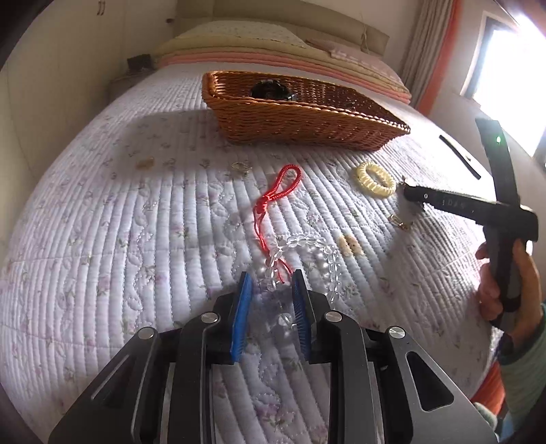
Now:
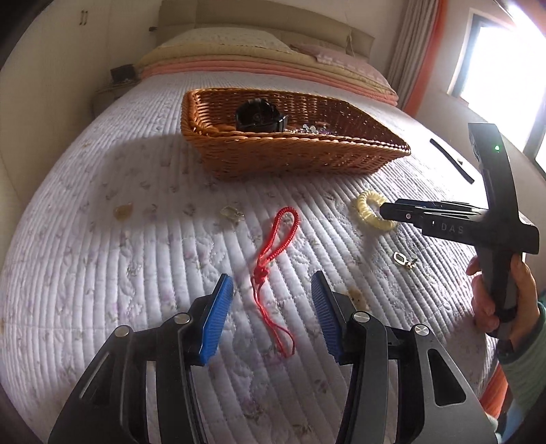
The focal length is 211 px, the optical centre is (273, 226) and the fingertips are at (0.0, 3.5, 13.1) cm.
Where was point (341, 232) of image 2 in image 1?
[339, 190]
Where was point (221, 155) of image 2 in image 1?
[235, 118]
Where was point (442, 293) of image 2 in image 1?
[439, 259]
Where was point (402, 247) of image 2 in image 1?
[399, 212]
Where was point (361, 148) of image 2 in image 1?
[361, 121]
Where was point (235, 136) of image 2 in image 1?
[247, 100]
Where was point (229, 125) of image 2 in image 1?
[243, 96]
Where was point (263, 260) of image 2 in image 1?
[265, 198]
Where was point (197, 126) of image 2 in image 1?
[215, 94]
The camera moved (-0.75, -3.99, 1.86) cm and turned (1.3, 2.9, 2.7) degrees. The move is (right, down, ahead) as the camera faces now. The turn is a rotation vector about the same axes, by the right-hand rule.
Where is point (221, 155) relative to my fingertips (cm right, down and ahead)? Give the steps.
In image 1: (235, 118)
Lens distortion: too large to triangulate
Depth ≈ 16.7 cm
Right of the camera ≈ -4.3 cm
Down from the camera ≈ -6.0 cm
From the fingertips = (right, down, depth) − fingertips = (-4.3, -6.0, 16.7) − (0.0, 3.5, 13.1) = (-4.3, -9.5, 3.6) cm
Between the fingers? no
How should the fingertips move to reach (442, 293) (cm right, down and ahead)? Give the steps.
In image 1: (439, 259)
Lens distortion: too large to triangulate
Depth ≈ 15.8 cm
Right of the camera ≈ 17.6 cm
Down from the camera ≈ 7.1 cm
From the fingertips = (right, down, depth) − fingertips = (17.6, 7.1, 15.8) − (0.0, 3.5, 13.1) = (17.6, 3.6, 2.7) cm
Between the fingers? no
